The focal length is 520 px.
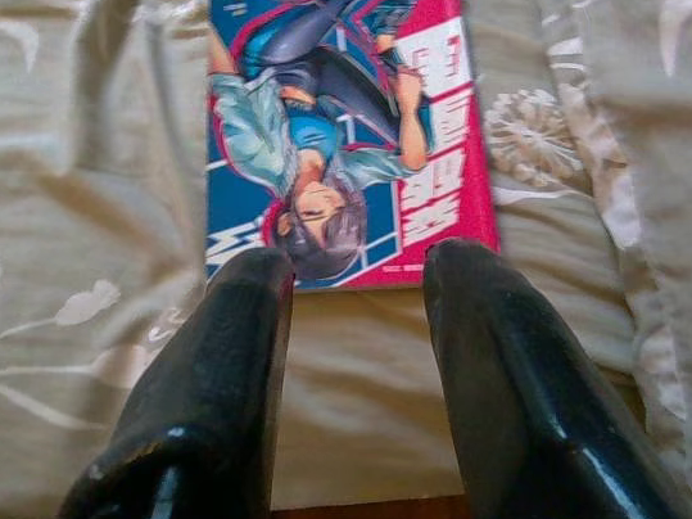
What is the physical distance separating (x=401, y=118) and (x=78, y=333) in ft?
0.66

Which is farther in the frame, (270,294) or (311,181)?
(311,181)

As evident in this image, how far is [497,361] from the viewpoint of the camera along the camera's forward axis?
0.07 m

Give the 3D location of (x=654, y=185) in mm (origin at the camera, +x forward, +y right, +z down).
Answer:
(233, 139, -33)

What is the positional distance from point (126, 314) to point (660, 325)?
253 mm

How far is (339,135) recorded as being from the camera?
27.8 centimetres

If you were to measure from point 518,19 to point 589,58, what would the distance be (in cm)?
6.1

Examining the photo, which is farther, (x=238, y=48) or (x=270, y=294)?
(x=238, y=48)

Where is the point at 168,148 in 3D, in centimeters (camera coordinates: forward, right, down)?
(27.3, -9.7, -6.0)

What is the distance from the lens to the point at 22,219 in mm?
260

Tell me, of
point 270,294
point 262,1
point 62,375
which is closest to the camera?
point 270,294

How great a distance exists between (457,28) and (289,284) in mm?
261

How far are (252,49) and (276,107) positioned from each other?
0.130ft

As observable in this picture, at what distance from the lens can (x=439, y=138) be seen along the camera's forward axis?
0.28 meters

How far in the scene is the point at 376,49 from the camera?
0.29 metres

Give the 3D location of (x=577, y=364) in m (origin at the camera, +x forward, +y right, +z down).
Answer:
(0.064, 0.028, 0.013)

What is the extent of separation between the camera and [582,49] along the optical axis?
26.4cm

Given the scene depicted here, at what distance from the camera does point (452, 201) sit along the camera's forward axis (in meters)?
0.27

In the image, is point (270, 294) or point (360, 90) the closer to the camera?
point (270, 294)

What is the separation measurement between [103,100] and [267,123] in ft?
0.30

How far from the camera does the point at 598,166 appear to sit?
262mm

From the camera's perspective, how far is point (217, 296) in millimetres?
72

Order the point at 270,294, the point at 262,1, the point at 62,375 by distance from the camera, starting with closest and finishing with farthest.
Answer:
the point at 270,294 → the point at 62,375 → the point at 262,1
